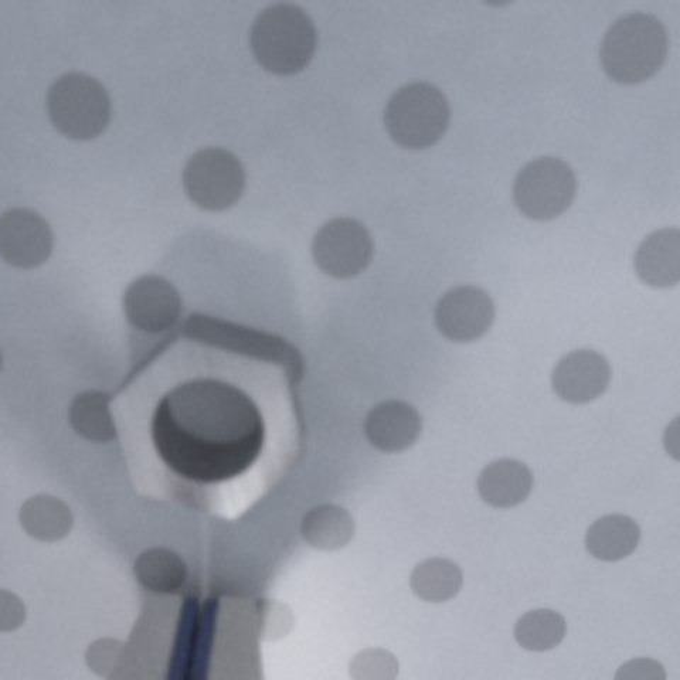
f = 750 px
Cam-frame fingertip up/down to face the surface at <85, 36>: up
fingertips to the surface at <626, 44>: right: 5 centimeters, then up: 7 centimeters, then forward: 1 centimeter
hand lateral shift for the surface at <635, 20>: right: 5 centimeters
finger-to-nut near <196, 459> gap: 3 centimeters
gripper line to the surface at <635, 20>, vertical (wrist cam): up: 8 centimeters
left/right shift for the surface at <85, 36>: left: 1 centimeter
